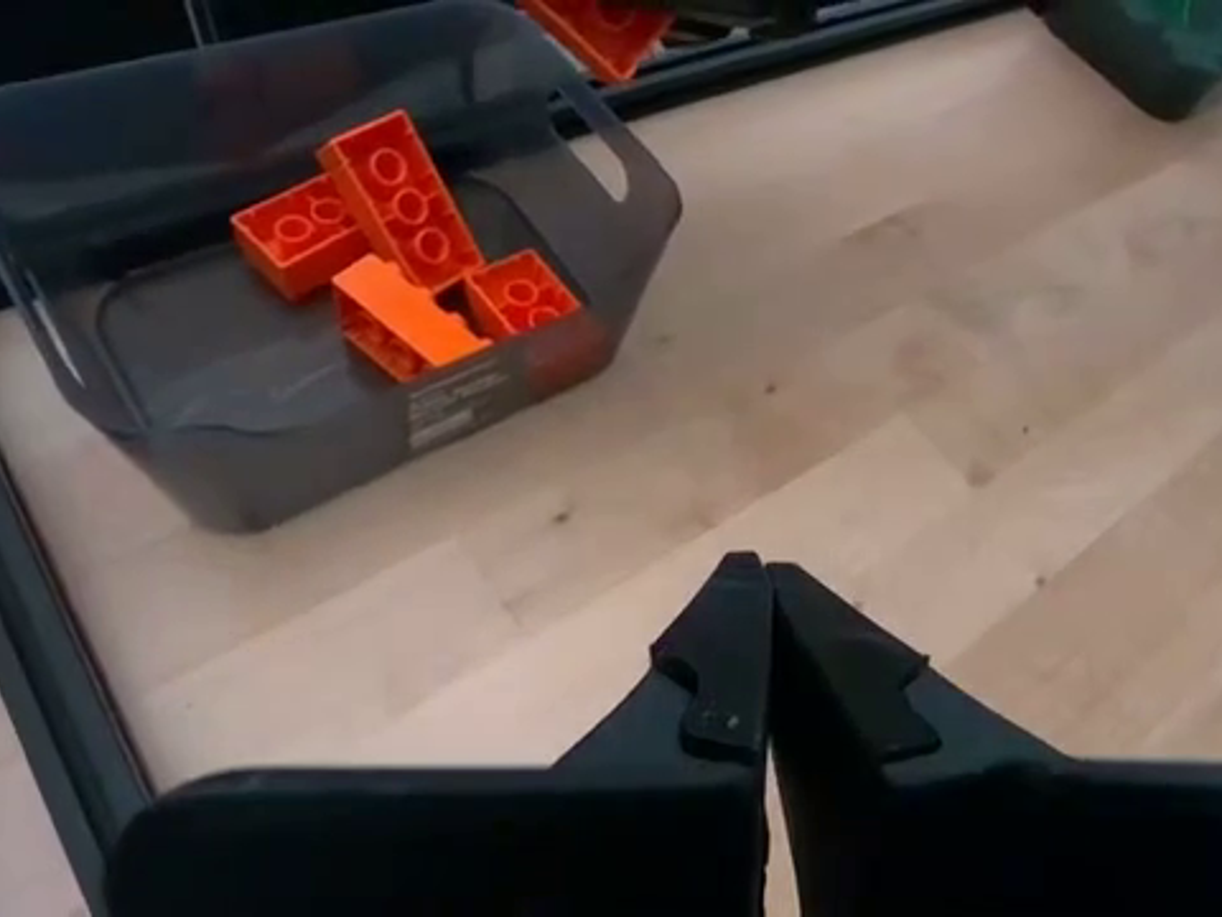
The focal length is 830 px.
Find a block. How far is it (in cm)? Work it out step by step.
Pixel: (375, 156)
Edge pixels: (363, 229), (444, 181)
Size in the image = sqrt((444 - 363)**2 + (229 - 181)**2) = 94 px
True size ~ 3.8 cm
Distance = focal length * true size / size in the image = 830 * 3.8 / 94 = 33.6 cm
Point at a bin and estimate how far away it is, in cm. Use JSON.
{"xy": [108, 161], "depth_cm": 28.7}
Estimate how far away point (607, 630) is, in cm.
29.5
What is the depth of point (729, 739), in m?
0.06
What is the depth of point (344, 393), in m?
0.32
